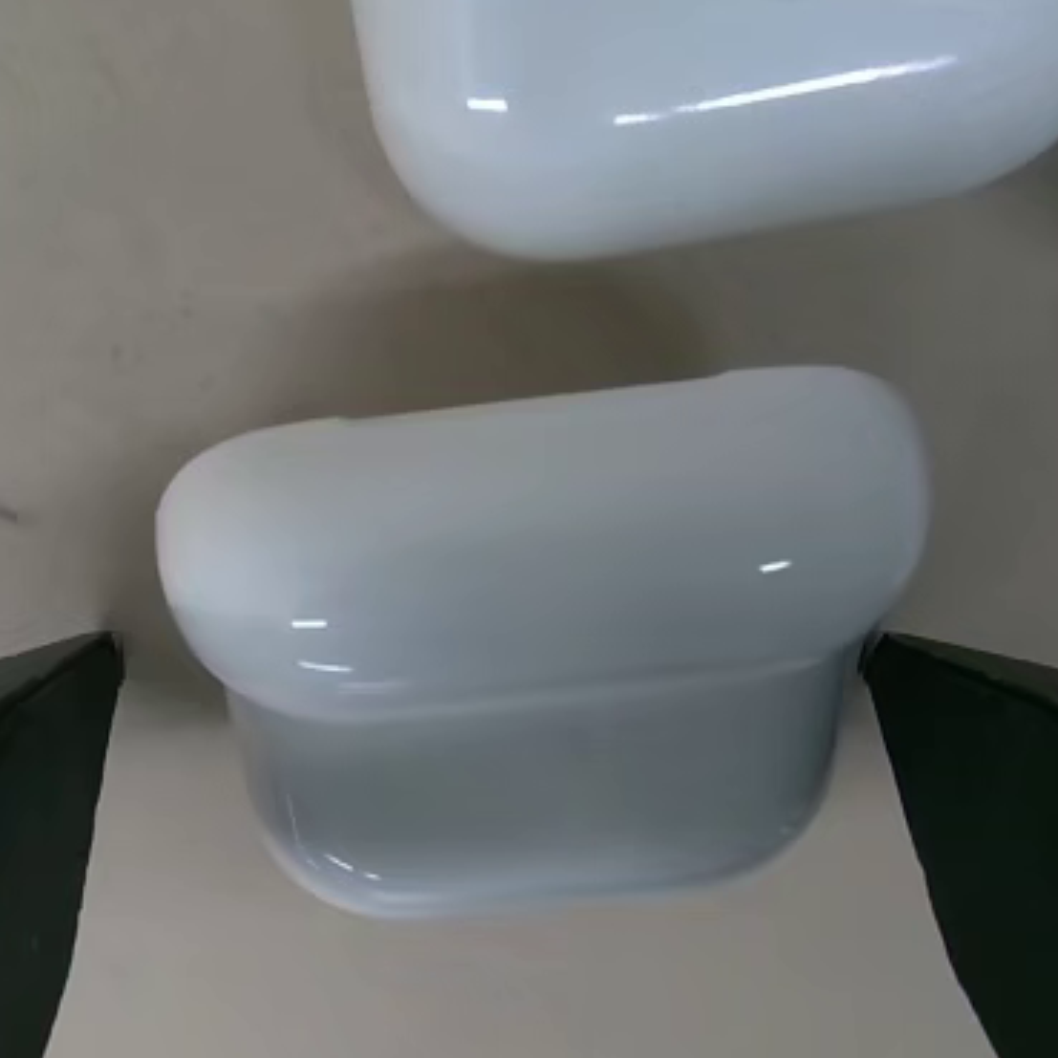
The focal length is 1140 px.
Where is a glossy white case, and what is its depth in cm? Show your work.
Location: (534, 646)
Endpoints: (229, 687), (884, 611)
Size in pixels = √((884 - 229)² + (687 - 611)²) = 659 px
Real size ≈ 4.3 cm
Distance = focal length × real size / size in pixels = 1140 × 4.3 / 659 = 7.4 cm
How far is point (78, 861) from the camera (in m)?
0.091
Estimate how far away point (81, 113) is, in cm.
8.0
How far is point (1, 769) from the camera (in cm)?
7.4
